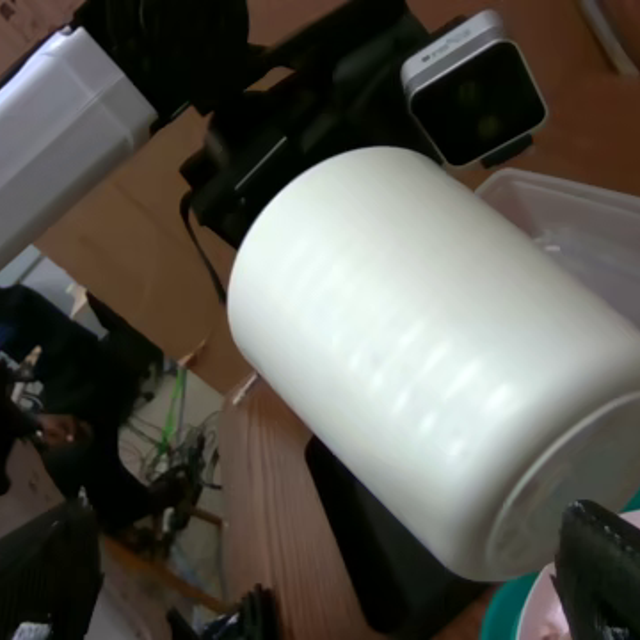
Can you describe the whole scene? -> A large white cylinder lies tilted across the middle of the view, above a brown surface with a flat black object on it. Black equipment and a small silver device with a dark square face are behind it, and a clear container is at the right. Cables and other clutter can be seen on the floor at the left.
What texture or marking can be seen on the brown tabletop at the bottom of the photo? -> Wood-grain lines
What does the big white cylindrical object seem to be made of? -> It looks like it is made of smooth, glossy plastic.
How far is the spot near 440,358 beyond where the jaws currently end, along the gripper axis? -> Projected onto the approach axis, the distance from the fingertips to the spot near 440,358 comes to 1.9 cm.
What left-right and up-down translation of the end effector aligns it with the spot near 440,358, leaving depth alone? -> For a straight-on approach to the spot near 440,358, shift the end effector 2.0 cm to the right and 2.2 cm up.
